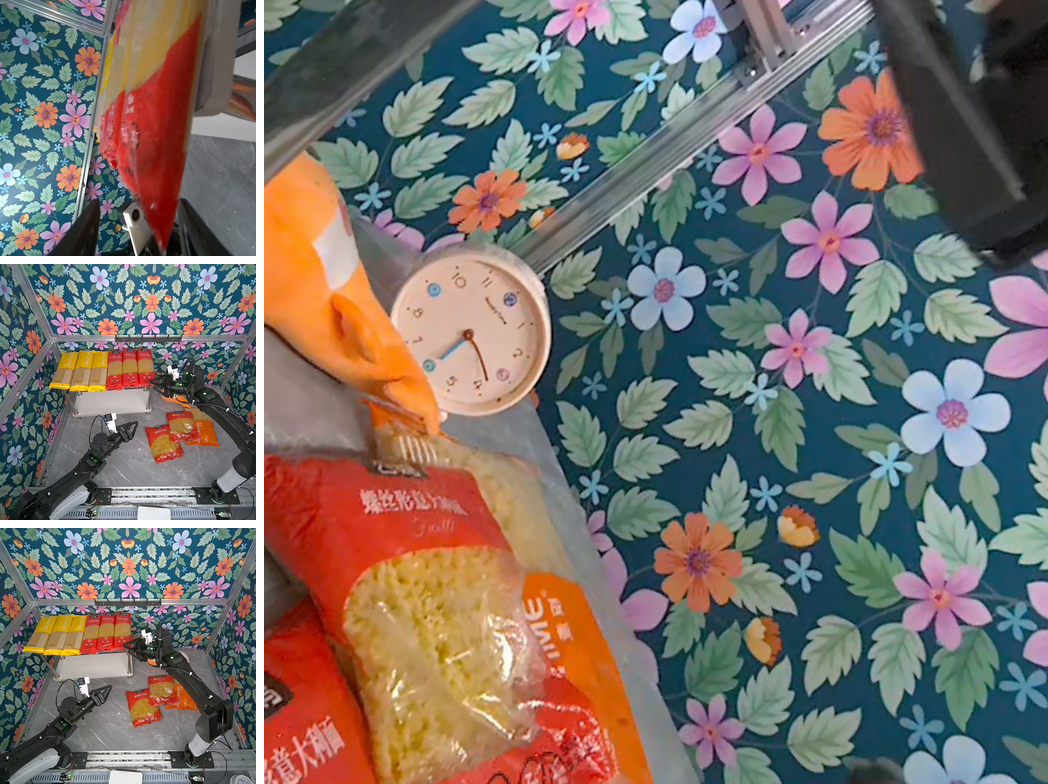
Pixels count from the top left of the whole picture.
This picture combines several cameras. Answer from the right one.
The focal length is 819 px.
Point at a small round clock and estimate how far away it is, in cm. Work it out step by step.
Pixel: (469, 329)
Edge pixels: (438, 249), (520, 400)
Apparent size = √((520 − 438)² + (400 − 249)²) = 172 px
Physical size ≈ 12.8 cm
Depth = focal length × physical size ÷ apparent size = 819 × 12.8 ÷ 172 = 60.9 cm
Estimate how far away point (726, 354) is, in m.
0.842
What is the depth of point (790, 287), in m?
0.821
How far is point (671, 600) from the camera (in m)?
0.819
